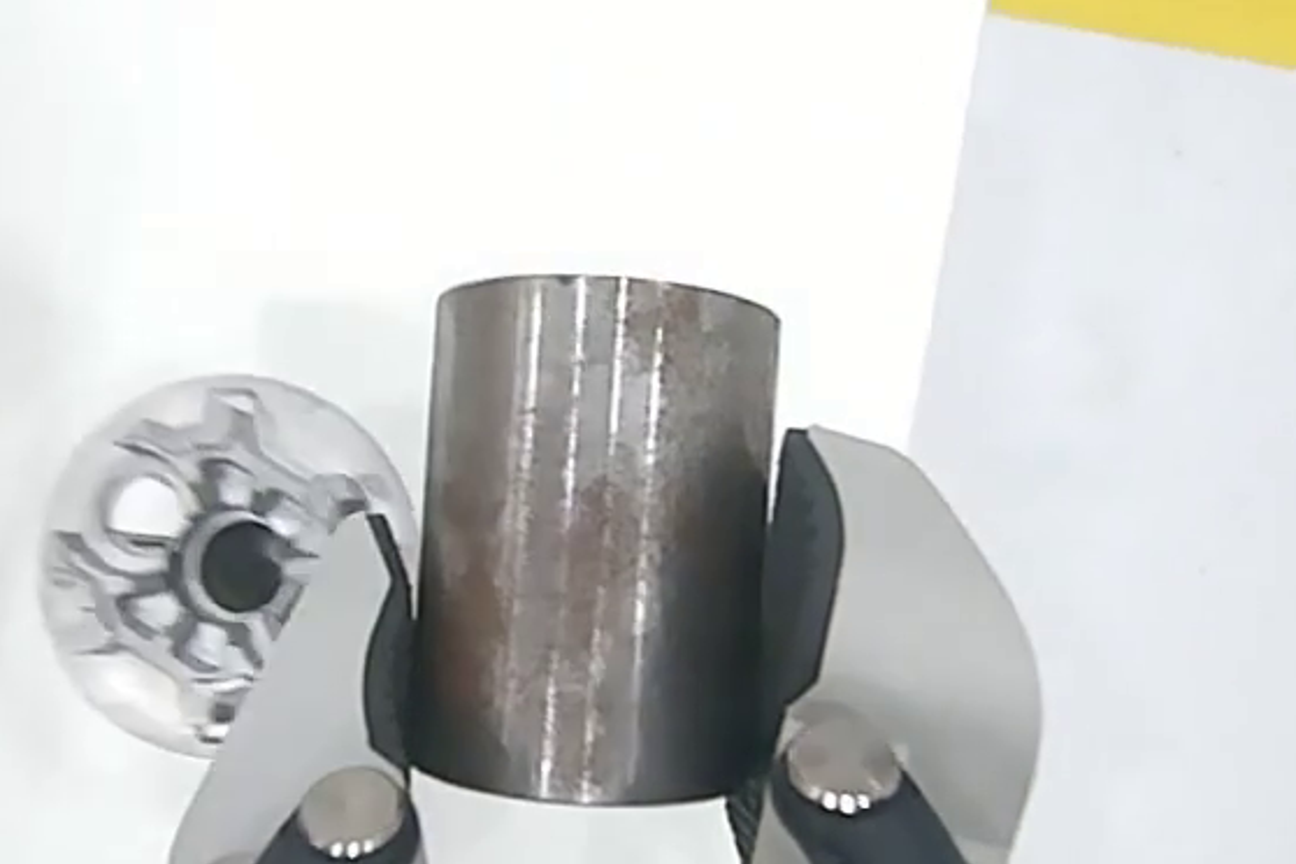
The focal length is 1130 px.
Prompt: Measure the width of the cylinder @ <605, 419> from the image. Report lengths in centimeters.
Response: 3.4 centimeters.

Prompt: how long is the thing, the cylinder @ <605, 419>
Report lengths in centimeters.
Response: 4.9 centimeters.

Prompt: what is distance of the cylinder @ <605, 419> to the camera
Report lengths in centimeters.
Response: 10.5 centimeters.

